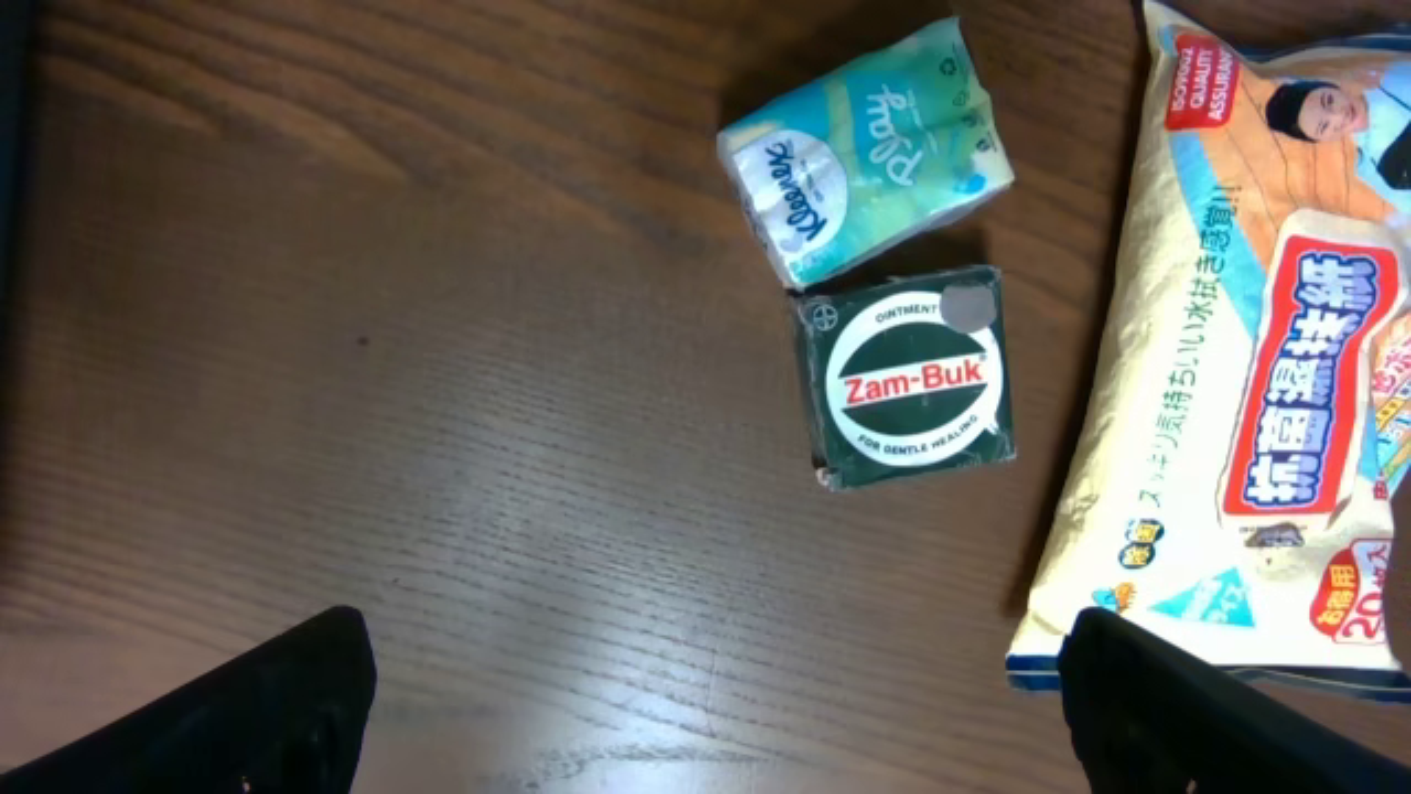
Can I get the width of the green packet seen at column 865, row 157, in mm?
51 millimeters
How far does the green packet seen at column 865, row 157 extend at its longest, in mm?
76 millimeters
Give me the range from the camera to the green packet seen at column 865, row 157. I need it in mm.
203 millimeters
